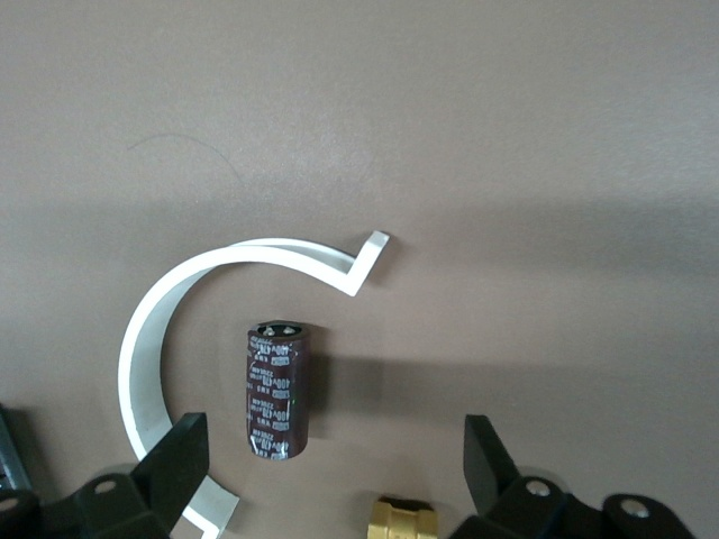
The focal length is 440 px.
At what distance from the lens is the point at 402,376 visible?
8.53 inches

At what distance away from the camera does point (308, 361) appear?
211mm

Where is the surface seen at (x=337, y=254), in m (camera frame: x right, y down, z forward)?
(-0.012, -0.009, 0.205)

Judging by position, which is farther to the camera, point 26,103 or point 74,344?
point 74,344

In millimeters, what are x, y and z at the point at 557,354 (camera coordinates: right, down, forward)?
(90, 37, 201)

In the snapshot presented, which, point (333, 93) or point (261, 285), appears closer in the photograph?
point (333, 93)

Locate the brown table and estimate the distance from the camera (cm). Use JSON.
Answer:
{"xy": [506, 147], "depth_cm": 18.9}

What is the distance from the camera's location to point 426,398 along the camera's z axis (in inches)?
8.52

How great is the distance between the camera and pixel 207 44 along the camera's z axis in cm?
20.4

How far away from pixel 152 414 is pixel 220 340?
0.056 metres

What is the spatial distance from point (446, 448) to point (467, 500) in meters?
0.031

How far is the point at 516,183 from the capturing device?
7.51 inches

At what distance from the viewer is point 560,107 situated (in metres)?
0.182

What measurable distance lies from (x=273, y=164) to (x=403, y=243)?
73mm

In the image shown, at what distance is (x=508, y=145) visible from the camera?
0.618 ft

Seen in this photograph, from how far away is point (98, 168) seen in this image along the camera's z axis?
22.6cm

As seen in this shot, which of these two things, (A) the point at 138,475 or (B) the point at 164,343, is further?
(B) the point at 164,343

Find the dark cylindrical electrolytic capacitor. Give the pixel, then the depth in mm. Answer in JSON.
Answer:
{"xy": [278, 389], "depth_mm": 199}
